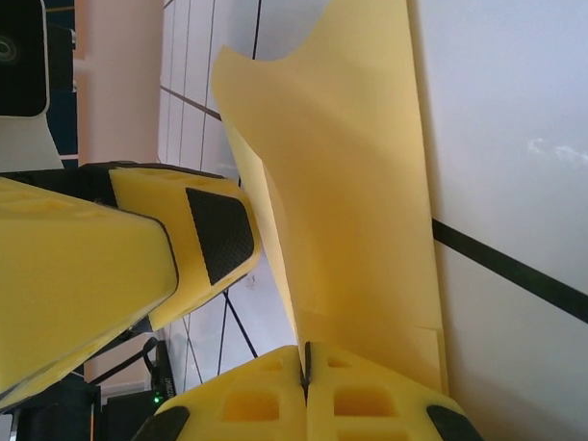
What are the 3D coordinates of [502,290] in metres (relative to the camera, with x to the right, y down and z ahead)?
(0.038, 0.013, 0.068)

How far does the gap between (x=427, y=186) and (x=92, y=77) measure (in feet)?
1.938

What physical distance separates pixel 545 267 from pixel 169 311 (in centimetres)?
10.3

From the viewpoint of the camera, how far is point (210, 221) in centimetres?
10.7

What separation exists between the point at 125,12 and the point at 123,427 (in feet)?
1.715

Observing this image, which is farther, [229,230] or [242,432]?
[229,230]

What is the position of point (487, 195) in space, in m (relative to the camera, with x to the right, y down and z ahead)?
(0.036, -0.005, 0.071)

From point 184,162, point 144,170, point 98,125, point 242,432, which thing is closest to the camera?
point 242,432

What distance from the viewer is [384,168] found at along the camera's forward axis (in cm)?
9.2

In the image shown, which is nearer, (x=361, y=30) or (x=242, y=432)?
(x=242, y=432)

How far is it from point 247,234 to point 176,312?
40 millimetres

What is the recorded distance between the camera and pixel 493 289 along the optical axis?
0.070 metres

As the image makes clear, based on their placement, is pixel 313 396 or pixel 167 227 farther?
pixel 167 227

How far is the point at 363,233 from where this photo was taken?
98 mm

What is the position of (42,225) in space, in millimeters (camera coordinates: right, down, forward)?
(-47, 1, 72)

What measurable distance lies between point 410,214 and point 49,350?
78mm

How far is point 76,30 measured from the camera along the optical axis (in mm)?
518

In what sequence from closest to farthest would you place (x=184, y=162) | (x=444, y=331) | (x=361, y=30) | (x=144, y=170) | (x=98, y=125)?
(x=444, y=331) → (x=361, y=30) → (x=144, y=170) → (x=184, y=162) → (x=98, y=125)

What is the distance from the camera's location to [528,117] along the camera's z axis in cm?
6.4

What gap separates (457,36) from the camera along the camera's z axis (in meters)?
0.077

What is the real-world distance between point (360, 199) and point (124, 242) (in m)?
0.057

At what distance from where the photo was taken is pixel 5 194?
83 mm

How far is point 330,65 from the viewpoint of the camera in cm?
11.2
